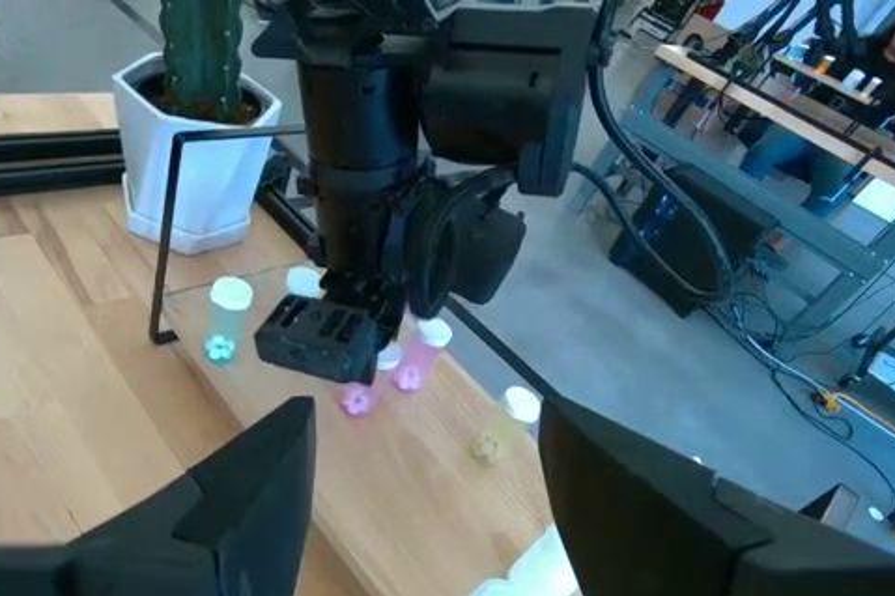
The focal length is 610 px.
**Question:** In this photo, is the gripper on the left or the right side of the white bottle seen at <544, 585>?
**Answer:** left

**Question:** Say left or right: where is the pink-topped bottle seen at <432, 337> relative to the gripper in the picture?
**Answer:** right

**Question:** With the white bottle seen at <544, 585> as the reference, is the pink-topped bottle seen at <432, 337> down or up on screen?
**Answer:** up

